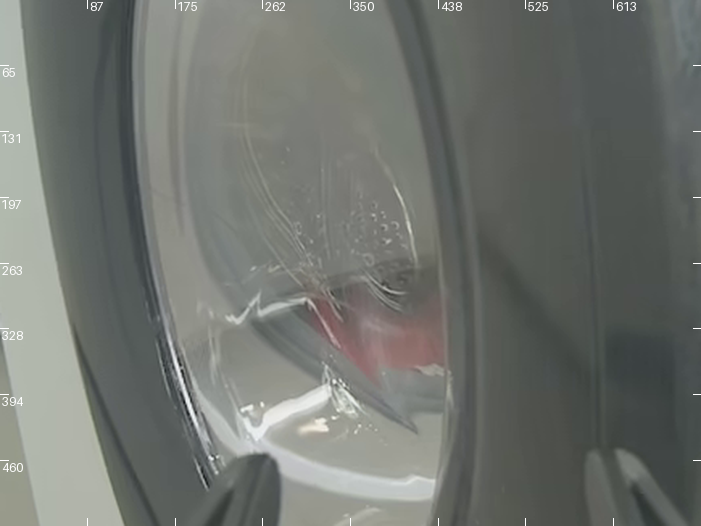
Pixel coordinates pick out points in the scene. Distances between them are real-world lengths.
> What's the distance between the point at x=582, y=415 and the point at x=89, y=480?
480 millimeters
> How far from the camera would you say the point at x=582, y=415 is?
140 millimeters
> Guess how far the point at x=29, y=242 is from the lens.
493 millimeters
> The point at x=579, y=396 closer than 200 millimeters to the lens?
yes
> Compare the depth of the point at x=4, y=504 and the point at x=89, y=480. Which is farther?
the point at x=4, y=504
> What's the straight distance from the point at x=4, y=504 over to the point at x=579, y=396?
775 millimeters
